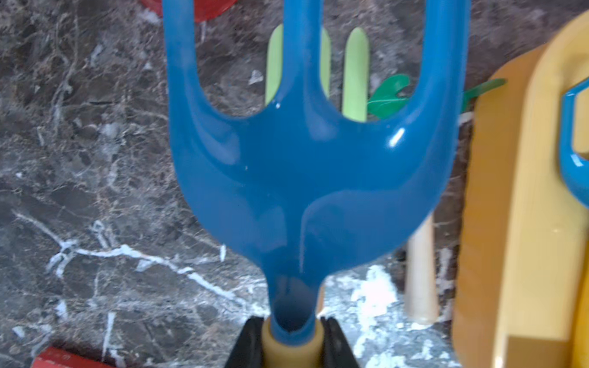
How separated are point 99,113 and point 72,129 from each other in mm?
23

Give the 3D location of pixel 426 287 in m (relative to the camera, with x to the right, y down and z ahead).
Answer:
(0.089, 0.065, 0.199)

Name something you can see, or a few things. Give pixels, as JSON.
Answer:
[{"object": "look-alike dark blue rake", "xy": [300, 179]}]

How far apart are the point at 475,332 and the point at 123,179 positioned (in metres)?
0.252

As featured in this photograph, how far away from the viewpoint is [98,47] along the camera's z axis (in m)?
0.200

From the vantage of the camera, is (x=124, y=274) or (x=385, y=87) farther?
(x=124, y=274)

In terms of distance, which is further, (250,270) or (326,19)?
(250,270)

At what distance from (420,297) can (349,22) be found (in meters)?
0.182

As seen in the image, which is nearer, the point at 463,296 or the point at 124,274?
the point at 463,296

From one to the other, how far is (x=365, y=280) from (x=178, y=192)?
0.498 feet

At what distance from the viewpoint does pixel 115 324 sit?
230 millimetres

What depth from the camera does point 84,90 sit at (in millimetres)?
204

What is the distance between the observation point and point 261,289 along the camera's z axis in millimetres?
224

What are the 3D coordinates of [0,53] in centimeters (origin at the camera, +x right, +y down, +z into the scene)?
(-20.9, -8.7, 20.1)

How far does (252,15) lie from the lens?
0.195 meters

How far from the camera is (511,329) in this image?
222 millimetres

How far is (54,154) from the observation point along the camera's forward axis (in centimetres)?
21.1

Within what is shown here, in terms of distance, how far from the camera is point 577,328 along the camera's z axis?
21.5 cm
